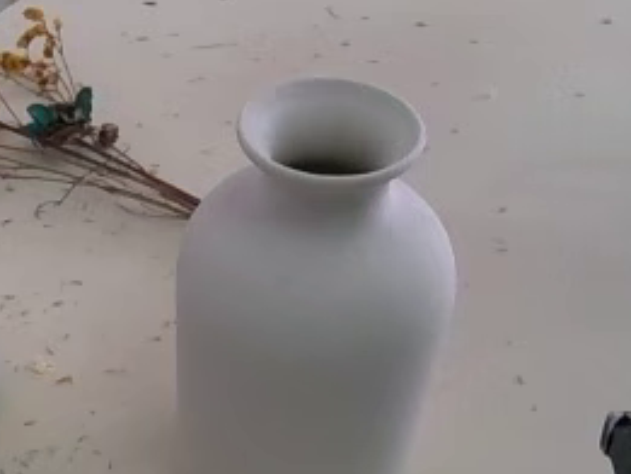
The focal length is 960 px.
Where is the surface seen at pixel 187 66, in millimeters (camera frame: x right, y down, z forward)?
(-71, -92, 538)

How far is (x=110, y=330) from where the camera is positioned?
1.218ft

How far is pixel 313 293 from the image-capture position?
23.6 cm

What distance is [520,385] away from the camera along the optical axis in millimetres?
368

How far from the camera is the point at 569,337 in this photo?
393 millimetres

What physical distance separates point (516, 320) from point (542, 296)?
0.85 inches

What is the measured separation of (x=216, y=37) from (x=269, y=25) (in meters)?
0.04

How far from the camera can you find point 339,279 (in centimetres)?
23.6

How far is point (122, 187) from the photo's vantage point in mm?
444

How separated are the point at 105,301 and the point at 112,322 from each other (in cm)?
1.3

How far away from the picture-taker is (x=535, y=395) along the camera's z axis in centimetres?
36.6

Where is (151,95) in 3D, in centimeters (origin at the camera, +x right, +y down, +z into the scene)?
(-8.7, -7.3, 51.0)

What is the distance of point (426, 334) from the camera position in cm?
25.7

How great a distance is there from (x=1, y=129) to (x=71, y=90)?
0.05 metres

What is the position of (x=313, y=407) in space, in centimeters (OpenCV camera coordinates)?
(-0.1, 4.5, 24.9)

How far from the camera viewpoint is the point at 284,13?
0.60 metres
